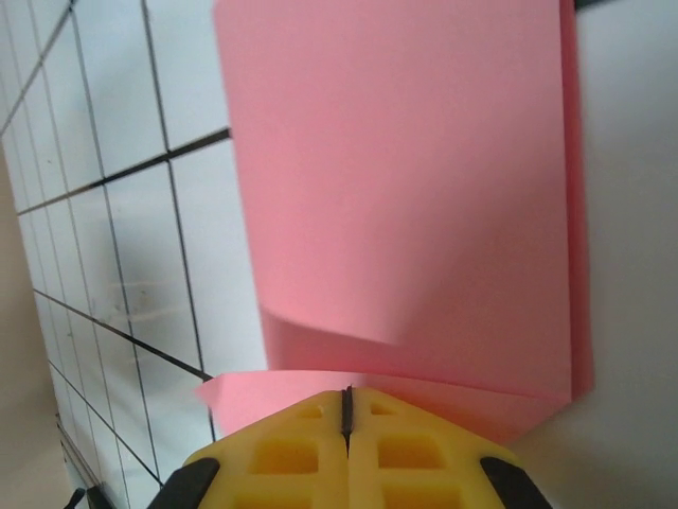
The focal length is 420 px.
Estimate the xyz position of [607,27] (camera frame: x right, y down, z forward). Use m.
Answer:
(0.040, -0.035, 0.062)

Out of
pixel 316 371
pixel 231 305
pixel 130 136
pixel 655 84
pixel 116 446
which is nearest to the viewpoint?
pixel 655 84

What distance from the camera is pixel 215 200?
15.7 centimetres

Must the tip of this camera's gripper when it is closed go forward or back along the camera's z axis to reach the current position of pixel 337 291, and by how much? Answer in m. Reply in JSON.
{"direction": "forward", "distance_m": 0.019}

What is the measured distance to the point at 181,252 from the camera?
187 millimetres

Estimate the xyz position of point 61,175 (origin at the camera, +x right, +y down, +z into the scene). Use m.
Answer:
(-0.220, -0.066, 0.329)

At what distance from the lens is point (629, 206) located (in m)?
0.064

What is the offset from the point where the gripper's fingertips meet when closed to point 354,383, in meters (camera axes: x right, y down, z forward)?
(0.002, -0.002, 0.016)

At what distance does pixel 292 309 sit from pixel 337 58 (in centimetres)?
7.1

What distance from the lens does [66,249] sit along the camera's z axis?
0.365 metres

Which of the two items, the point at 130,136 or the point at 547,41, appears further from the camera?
the point at 130,136

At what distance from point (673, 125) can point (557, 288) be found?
1.15 inches

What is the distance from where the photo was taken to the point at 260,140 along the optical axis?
12.7 centimetres

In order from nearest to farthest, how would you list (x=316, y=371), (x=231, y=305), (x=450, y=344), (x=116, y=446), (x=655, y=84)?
(x=655, y=84) < (x=450, y=344) < (x=316, y=371) < (x=231, y=305) < (x=116, y=446)

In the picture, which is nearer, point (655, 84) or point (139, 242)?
point (655, 84)

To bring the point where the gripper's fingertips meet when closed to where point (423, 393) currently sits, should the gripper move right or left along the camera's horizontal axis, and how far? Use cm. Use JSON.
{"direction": "right", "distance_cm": 1.7}

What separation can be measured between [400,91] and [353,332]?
0.059m

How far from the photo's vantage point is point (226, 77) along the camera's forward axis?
136mm

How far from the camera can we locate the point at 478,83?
7.6 centimetres

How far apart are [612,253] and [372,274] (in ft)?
0.166

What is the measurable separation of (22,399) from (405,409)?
71.3cm

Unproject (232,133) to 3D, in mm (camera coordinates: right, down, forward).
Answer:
(-35, -42, 138)

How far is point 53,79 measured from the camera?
0.969 feet

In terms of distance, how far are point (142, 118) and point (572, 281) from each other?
0.192m

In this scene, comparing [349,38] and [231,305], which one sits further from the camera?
[231,305]

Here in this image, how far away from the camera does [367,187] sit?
0.099 meters

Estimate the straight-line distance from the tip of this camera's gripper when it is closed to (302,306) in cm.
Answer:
4.0
